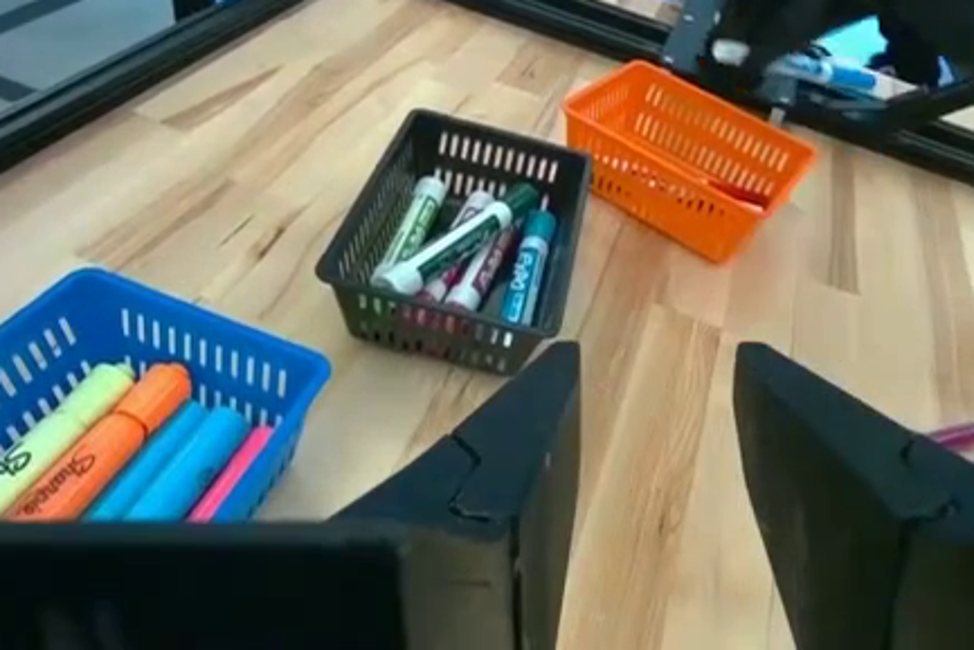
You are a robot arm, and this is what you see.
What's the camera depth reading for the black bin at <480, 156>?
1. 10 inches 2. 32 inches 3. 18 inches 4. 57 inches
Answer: 3
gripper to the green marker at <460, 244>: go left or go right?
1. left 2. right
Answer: 1
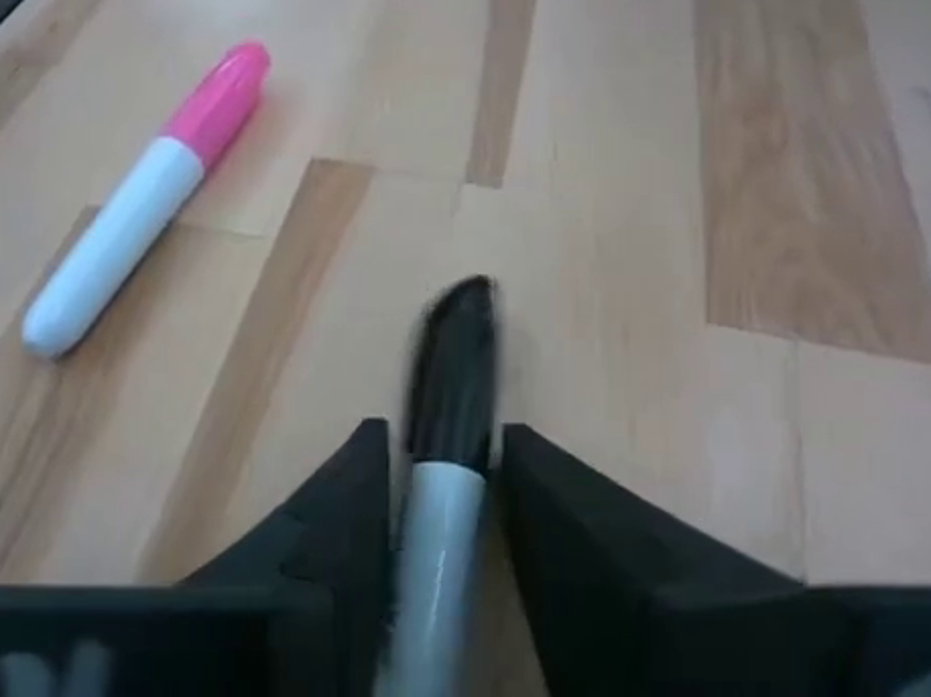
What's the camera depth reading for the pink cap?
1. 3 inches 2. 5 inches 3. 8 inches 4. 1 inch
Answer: 2
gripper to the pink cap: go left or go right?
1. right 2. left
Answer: 2
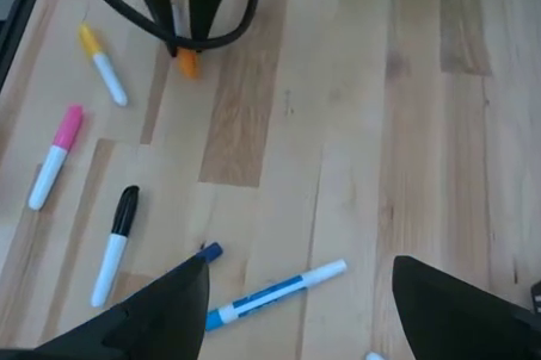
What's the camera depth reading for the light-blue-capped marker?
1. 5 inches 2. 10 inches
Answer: 2
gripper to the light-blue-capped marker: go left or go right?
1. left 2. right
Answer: 1
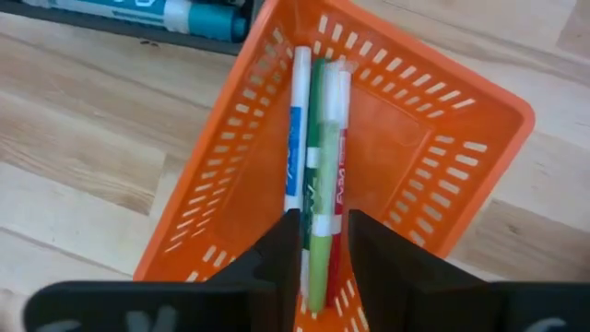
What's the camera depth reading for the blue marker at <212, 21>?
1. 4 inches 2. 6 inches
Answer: 2
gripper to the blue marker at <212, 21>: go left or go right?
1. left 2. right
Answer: 1
